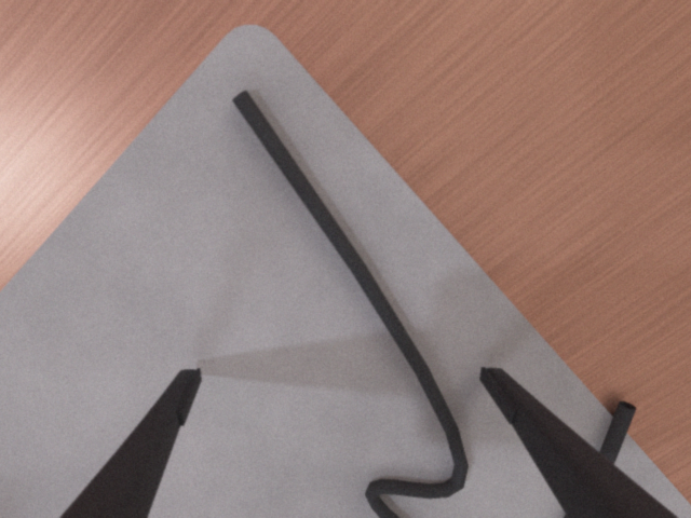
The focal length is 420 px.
Compare pixel <338, 430> with pixel <342, 96>: which one is closer to the camera?
pixel <342, 96>

Between pixel <421, 62> and pixel <365, 125>, what's the distance? Measure in inches. Just the number.
0.8

Tell me how far into the scene pixel <421, 62> sits, measured from the camera. Measure in inches. Just the number.
4.0

Quick one: depth of pixel <365, 125>? Measure in inches. Just the number.
4.1

Please tell me the depth of pixel <427, 148> as seen from the camera. Measure in inches. Just the number.
4.2

Give an estimate of the distance between pixel <342, 96> and pixel <581, 79>. Measure in inches. Just the number.
2.2

